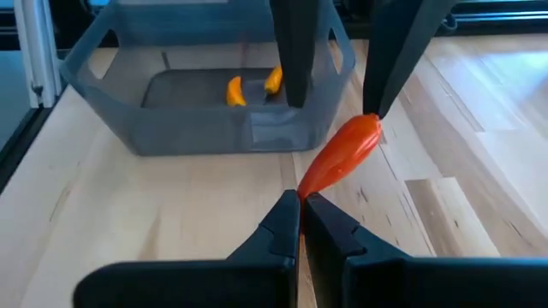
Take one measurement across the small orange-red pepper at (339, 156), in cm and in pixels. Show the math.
True span ≈ 1.4 cm
Opposite edges: (326, 144), (353, 170)
Apparent span = √((353 − 326)² + (170 − 144)²) = 37 px
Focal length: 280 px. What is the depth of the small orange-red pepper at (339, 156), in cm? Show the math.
Distance = focal length × true span / apparent span = 280 × 1.4 / 37 = 10.6 cm
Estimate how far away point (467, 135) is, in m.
0.259
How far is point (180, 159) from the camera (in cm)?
23.4
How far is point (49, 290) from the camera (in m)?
0.168
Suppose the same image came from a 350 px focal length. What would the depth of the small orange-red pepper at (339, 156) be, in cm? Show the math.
Distance = focal length × true span / apparent span = 350 × 1.4 / 37 = 13.2 cm
